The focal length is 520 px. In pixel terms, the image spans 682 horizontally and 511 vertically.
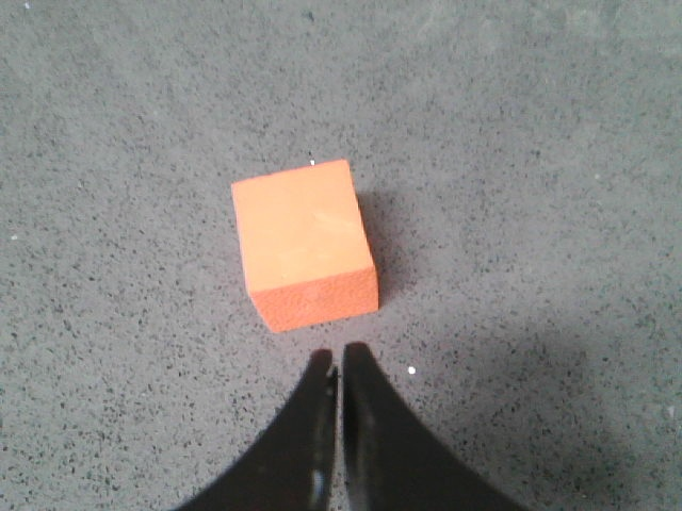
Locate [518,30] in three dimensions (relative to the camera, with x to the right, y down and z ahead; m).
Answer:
(0.130, -0.153, 0.380)

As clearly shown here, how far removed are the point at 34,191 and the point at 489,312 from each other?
0.293 m

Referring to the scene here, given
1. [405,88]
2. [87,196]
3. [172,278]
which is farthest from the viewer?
[405,88]

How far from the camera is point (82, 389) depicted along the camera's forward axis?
277 millimetres

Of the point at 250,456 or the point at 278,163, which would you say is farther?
the point at 278,163

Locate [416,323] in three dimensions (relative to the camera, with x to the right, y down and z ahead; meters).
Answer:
(0.042, 0.043, 0.281)

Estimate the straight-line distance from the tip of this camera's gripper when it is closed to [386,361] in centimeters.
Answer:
16.0

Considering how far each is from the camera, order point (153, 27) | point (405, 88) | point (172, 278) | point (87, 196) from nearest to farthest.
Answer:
point (172, 278)
point (87, 196)
point (405, 88)
point (153, 27)

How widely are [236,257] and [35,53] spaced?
253 millimetres

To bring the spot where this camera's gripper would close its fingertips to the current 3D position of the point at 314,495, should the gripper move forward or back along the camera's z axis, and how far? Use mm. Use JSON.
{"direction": "back", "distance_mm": 52}

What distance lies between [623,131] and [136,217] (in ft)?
1.008

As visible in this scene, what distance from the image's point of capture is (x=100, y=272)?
1.017 feet

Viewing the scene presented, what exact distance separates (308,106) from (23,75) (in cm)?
22.1

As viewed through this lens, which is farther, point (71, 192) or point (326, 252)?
point (71, 192)

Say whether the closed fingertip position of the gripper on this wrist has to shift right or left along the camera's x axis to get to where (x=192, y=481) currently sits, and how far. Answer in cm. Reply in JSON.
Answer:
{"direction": "left", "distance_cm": 7.2}

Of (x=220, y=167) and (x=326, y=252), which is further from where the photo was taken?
(x=220, y=167)

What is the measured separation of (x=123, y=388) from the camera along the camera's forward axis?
275 millimetres

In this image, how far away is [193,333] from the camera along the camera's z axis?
287 mm

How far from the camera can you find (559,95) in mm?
348

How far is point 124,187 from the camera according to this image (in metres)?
0.339

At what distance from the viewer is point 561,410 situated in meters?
0.254

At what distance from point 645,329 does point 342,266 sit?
0.162 metres

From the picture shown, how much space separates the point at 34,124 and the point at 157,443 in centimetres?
24.7

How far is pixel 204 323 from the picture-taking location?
11.41 inches

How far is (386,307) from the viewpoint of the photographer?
287 mm

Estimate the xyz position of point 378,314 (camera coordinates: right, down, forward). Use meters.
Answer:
(0.023, 0.039, 0.285)

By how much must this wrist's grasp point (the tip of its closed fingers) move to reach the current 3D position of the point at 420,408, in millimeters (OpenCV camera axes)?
(38, 49, 143)
